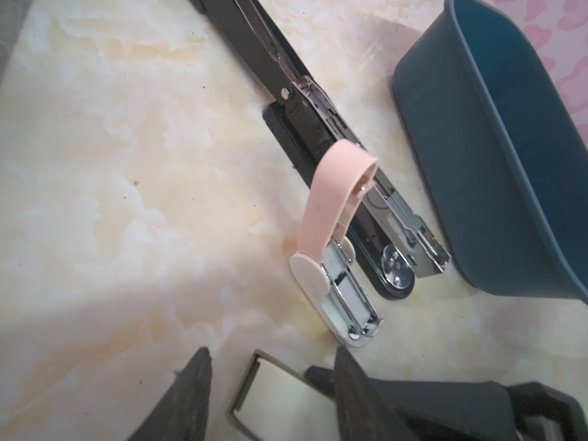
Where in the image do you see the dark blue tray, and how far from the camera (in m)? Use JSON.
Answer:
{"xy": [480, 172], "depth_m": 0.193}

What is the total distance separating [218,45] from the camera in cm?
16.3

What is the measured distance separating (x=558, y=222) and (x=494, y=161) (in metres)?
0.161

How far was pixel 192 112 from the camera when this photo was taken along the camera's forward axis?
0.140 m

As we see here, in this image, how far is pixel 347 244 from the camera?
0.454ft

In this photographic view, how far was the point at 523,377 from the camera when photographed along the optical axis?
229mm

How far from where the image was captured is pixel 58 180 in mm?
99

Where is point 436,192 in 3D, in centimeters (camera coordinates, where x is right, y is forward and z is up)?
(12.2, 22.7, 2.3)

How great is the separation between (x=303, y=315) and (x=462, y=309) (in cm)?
15.0

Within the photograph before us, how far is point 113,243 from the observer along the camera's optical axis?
4.07 inches

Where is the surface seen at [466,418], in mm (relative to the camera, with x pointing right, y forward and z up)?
(65, 101, -71)

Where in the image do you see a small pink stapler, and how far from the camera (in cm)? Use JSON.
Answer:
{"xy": [328, 199], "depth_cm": 9.8}

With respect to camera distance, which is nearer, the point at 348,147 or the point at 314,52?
the point at 348,147

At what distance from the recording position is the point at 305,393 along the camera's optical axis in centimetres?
9.6

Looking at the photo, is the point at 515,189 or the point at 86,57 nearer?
the point at 86,57

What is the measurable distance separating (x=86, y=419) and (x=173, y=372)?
0.032 metres

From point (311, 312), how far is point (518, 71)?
0.334 m

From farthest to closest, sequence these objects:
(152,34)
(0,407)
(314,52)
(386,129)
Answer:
(386,129)
(314,52)
(152,34)
(0,407)

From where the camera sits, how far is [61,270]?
9.2cm
